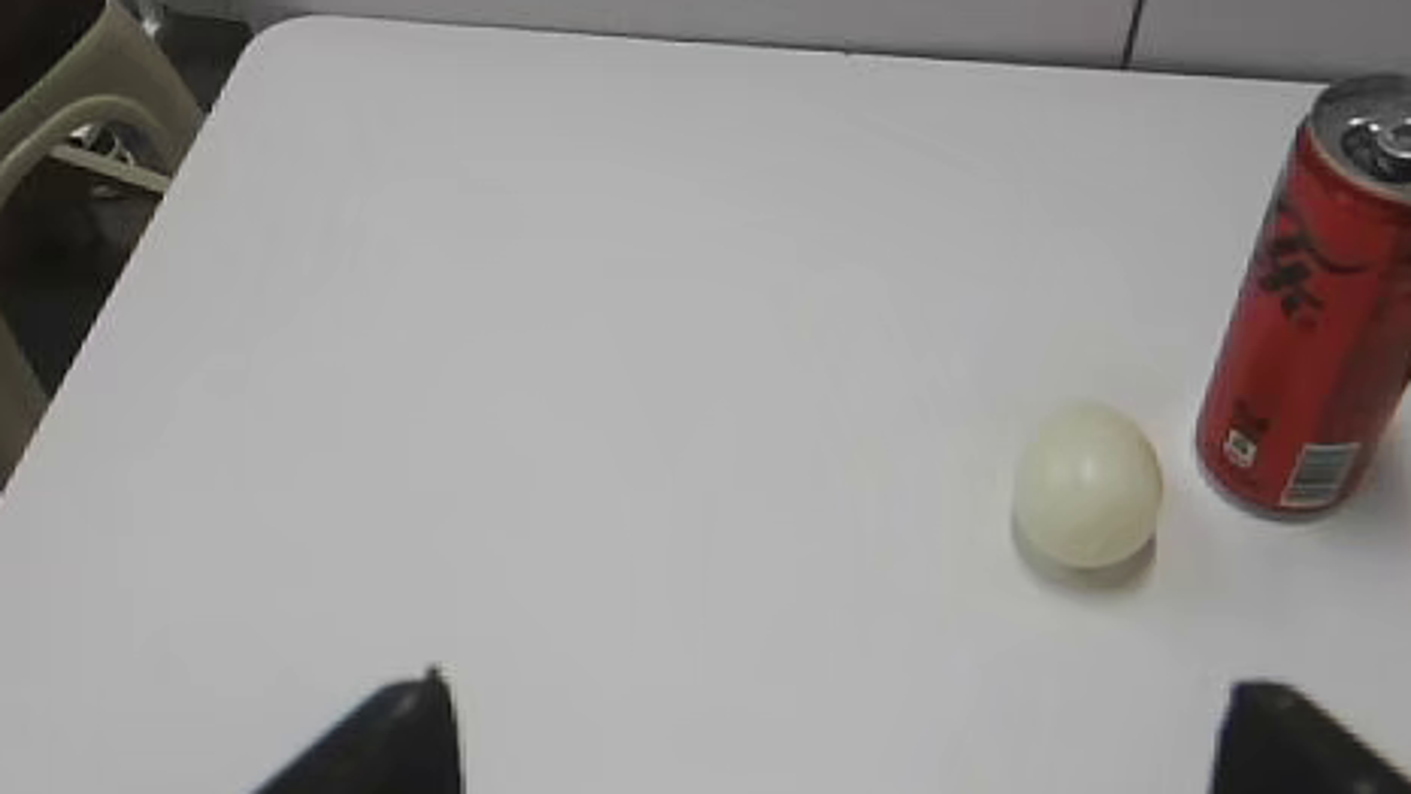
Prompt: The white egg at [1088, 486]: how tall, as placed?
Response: 42 millimetres.

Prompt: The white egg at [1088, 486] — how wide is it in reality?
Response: 44 millimetres.

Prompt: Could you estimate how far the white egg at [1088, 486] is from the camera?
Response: 451 millimetres.

